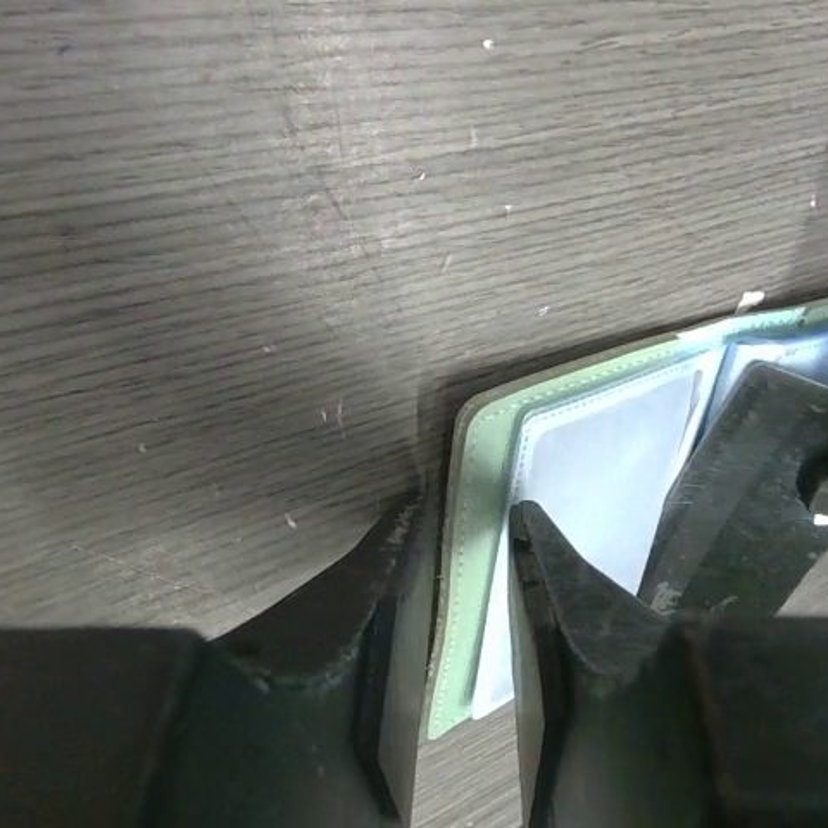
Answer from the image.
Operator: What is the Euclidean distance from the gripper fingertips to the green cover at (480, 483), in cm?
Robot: Around 0.7 cm.
